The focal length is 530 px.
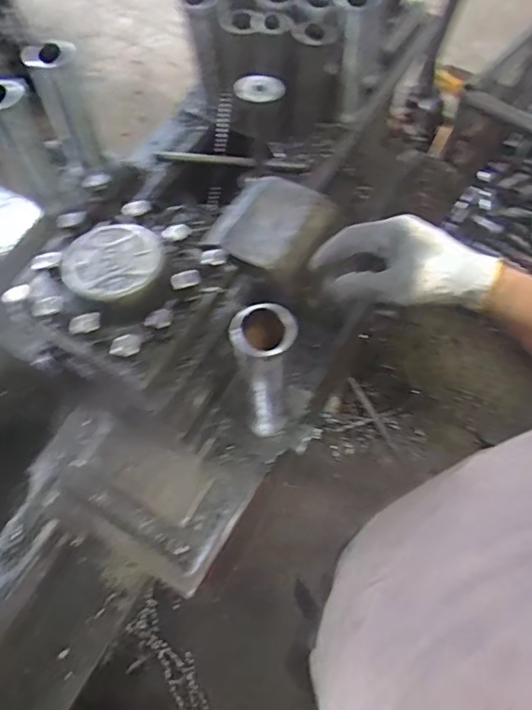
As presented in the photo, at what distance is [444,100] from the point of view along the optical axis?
1809 mm

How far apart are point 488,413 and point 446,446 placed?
15.8 centimetres

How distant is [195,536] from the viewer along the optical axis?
1.876ft

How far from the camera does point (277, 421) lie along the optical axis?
0.590 meters

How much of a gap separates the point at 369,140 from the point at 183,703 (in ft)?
4.205

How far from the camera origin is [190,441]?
580 mm

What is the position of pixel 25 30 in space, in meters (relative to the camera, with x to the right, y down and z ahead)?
(-0.849, -1.142, 1.899)

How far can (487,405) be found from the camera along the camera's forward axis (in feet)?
5.157

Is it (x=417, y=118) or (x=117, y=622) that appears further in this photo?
(x=417, y=118)

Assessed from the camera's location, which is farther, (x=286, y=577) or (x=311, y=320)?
(x=286, y=577)

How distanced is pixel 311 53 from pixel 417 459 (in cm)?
107.8

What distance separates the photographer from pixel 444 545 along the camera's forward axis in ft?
1.127

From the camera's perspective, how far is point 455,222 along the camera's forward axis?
5.147ft

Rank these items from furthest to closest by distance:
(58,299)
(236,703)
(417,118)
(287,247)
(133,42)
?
1. (133,42)
2. (417,118)
3. (236,703)
4. (287,247)
5. (58,299)

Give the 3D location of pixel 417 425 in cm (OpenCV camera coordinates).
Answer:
(44.6, 20.7, 157.0)

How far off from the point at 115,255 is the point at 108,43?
2.191 m

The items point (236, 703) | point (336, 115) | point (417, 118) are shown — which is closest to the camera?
point (336, 115)

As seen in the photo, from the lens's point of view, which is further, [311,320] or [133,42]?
[133,42]

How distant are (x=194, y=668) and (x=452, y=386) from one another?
1.030 meters

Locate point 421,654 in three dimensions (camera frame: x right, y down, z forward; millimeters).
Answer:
(88, 169, 300)

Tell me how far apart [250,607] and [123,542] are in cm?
92.7

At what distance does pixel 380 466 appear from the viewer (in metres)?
1.471

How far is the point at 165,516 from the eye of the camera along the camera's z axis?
584 mm
